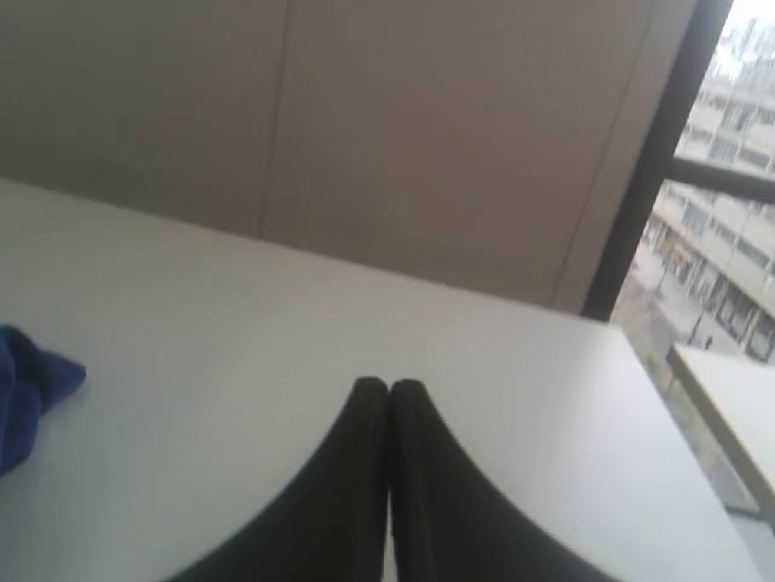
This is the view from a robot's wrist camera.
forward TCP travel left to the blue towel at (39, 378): 261 mm
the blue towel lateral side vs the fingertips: Left
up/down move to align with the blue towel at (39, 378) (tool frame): 145 mm down
